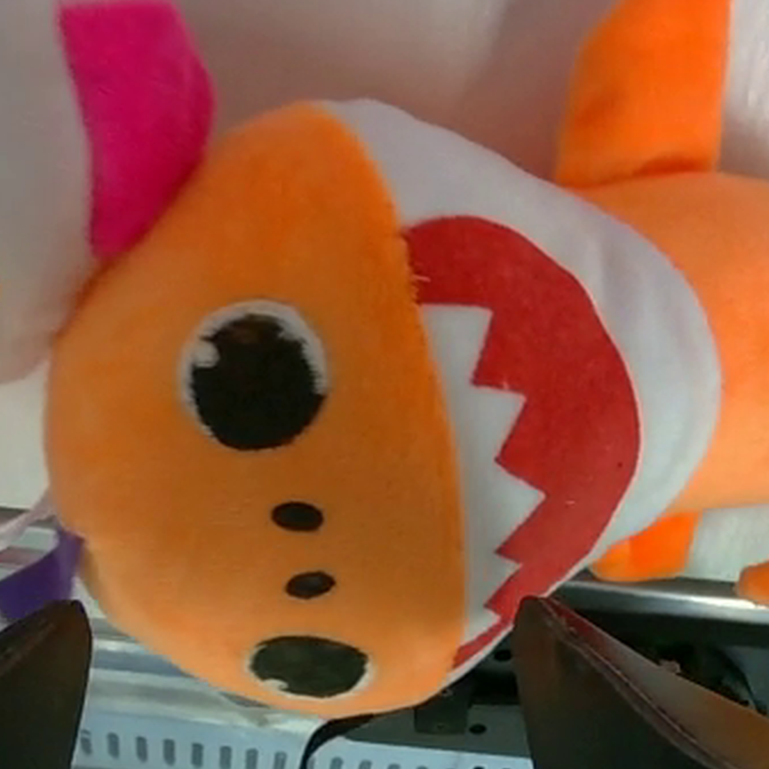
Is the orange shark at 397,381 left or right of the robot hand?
Going by the photo, right.
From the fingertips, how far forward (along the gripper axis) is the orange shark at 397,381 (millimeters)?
Something like 16 millimeters.
